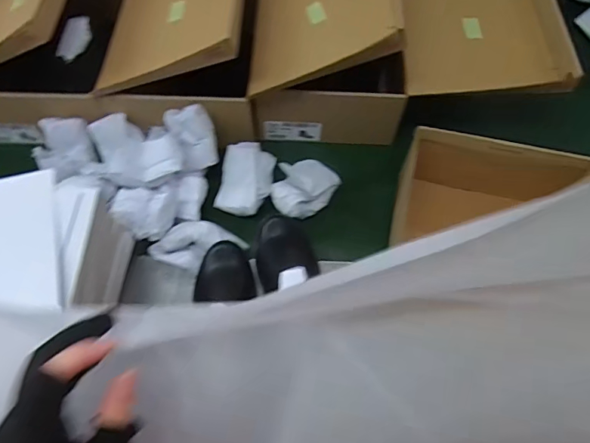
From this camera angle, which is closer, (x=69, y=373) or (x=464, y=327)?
(x=69, y=373)

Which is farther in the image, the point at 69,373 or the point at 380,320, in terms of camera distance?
the point at 380,320

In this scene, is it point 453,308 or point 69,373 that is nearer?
point 69,373

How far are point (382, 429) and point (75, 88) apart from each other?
0.73 m

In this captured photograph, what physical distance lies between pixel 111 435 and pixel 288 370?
130 millimetres

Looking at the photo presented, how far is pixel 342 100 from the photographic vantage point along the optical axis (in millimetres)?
772

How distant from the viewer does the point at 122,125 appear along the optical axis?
74.9 cm

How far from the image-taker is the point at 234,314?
34.7cm

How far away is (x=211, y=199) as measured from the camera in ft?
2.41

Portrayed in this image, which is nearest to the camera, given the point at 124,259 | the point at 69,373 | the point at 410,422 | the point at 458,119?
the point at 69,373

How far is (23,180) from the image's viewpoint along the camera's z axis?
57.1cm

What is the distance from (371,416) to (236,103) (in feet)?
1.77

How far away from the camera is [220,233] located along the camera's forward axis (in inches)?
26.89

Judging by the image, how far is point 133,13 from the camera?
2.625 feet

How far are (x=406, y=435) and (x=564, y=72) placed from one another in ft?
2.13

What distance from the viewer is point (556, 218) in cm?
30.8

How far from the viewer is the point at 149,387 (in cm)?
32.5

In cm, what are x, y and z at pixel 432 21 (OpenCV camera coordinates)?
(24.9, -36.3, 80.3)

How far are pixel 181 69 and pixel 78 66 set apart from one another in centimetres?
22.1

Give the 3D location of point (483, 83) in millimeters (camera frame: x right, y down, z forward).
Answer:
(313, -229, 733)

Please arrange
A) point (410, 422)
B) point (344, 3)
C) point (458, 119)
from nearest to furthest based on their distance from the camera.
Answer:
point (410, 422) → point (344, 3) → point (458, 119)

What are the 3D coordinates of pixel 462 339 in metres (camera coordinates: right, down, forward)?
(0.125, 0.087, 0.329)

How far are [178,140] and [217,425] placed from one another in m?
0.49
